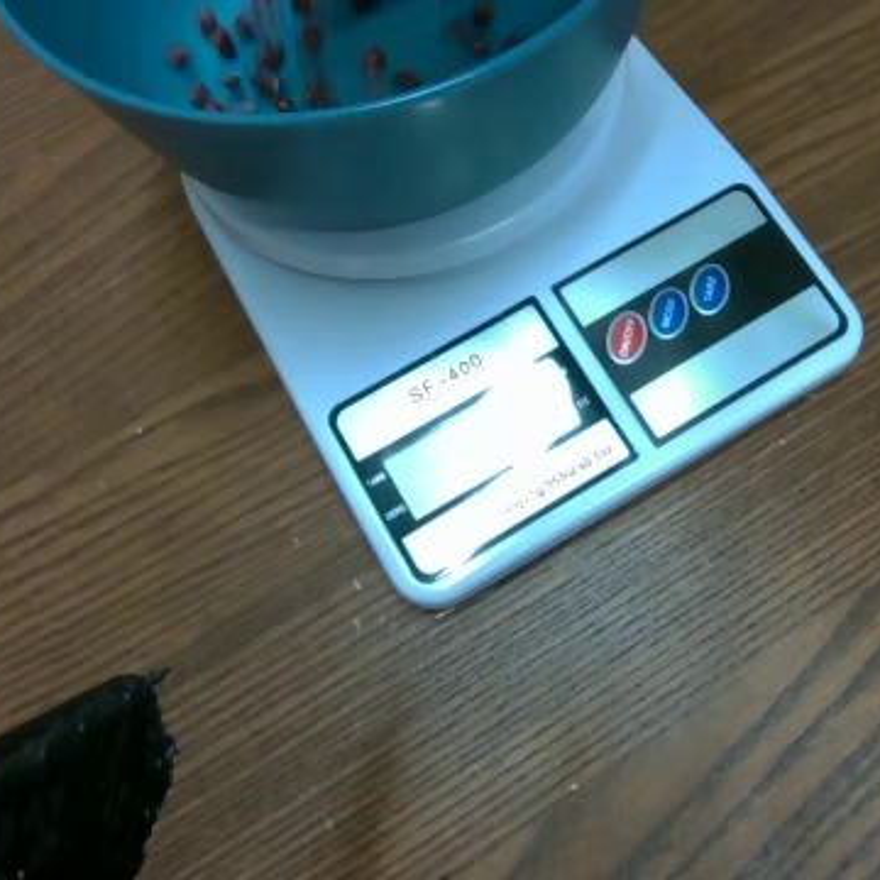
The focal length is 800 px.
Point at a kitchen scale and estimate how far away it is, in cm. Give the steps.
Pixel: (534, 343)
Opposite edges: (296, 404), (740, 156)
Apparent size = sqrt((740 - 296)**2 + (404 - 156)**2) = 509 px
Physical size ~ 15.1 cm
Distance from the camera = focal length * physical size / apparent size = 800 * 15.1 / 509 = 23.7 cm
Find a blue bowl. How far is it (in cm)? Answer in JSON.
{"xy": [387, 160], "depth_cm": 17.1}
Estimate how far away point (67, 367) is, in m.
0.254
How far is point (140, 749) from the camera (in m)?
0.091
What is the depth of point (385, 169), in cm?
17.5
